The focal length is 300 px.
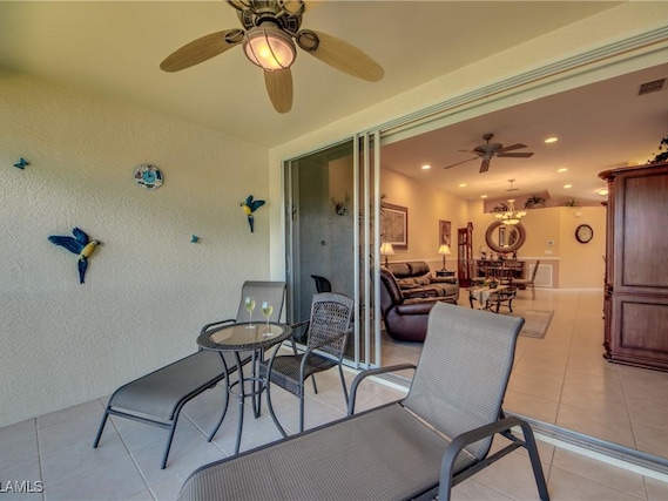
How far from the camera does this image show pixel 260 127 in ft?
11.3

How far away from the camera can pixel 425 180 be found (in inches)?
269

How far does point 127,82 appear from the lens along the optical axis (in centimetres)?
254

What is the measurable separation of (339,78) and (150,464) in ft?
9.96

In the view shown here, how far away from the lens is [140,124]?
2971mm

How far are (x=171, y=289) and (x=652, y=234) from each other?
16.2 ft

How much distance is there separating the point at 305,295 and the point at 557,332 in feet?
12.4

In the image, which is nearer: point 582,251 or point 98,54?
point 98,54

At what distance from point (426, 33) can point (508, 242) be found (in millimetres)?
8946

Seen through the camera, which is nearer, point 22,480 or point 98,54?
point 22,480

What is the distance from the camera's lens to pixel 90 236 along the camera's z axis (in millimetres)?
2679

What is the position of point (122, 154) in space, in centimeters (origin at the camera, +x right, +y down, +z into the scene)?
(-200, -91, 286)

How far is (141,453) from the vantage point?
195 centimetres

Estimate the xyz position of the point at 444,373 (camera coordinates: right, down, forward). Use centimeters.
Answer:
(60, 67, 162)

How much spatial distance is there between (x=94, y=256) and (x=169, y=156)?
47.8 inches

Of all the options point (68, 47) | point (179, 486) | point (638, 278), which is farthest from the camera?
point (638, 278)

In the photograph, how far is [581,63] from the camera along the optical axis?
1.88 metres

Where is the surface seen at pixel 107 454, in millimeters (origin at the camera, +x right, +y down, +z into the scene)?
(-1457, 1314, 1947)

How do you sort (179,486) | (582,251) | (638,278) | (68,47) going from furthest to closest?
(582,251) → (638,278) → (68,47) → (179,486)

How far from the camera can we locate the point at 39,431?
7.26ft

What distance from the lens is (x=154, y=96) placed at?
2.77 m

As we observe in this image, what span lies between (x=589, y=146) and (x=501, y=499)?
533 centimetres

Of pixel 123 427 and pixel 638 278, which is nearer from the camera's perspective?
pixel 123 427
